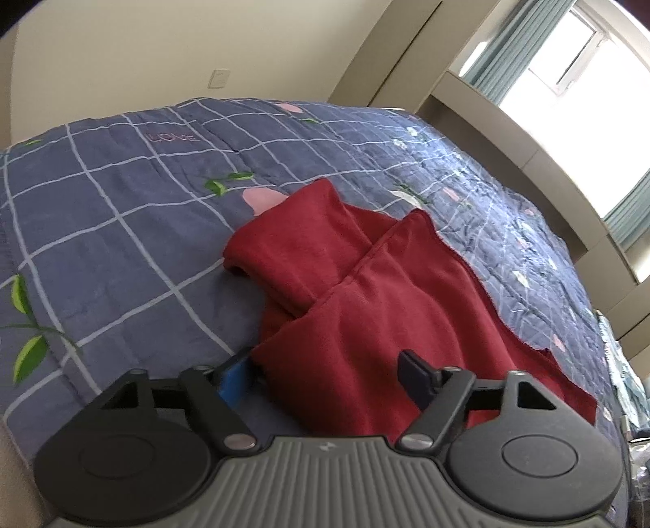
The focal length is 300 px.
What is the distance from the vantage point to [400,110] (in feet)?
3.477

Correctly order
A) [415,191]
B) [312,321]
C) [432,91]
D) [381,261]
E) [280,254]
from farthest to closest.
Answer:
[432,91]
[415,191]
[381,261]
[280,254]
[312,321]

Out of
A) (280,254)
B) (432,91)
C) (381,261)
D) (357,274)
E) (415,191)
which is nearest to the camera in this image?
(280,254)

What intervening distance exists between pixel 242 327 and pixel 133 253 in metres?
0.083

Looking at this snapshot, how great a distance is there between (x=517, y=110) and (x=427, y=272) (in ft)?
7.036

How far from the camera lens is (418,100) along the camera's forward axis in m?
1.509

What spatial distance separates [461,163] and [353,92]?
3.792ft

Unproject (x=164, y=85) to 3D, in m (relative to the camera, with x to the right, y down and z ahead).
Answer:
(-0.619, -0.737, 0.822)

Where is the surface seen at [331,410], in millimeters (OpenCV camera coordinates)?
(1, 62, 137)

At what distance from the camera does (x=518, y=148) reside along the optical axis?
1349 mm

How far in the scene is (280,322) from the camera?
6.46 inches

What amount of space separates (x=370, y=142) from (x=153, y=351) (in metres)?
0.505

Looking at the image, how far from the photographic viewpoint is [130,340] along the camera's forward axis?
129mm

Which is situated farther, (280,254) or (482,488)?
(280,254)

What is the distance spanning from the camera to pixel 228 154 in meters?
0.271

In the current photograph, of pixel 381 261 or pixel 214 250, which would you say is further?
pixel 381 261

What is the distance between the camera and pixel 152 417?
0.062 m

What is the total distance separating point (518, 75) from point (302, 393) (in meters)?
2.338

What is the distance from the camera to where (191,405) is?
7.6 centimetres

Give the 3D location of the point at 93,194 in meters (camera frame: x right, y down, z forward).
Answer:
(-0.170, -0.063, 0.160)

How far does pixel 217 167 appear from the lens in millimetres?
252

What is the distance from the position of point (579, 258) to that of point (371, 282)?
1931 mm

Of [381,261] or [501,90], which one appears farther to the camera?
[501,90]
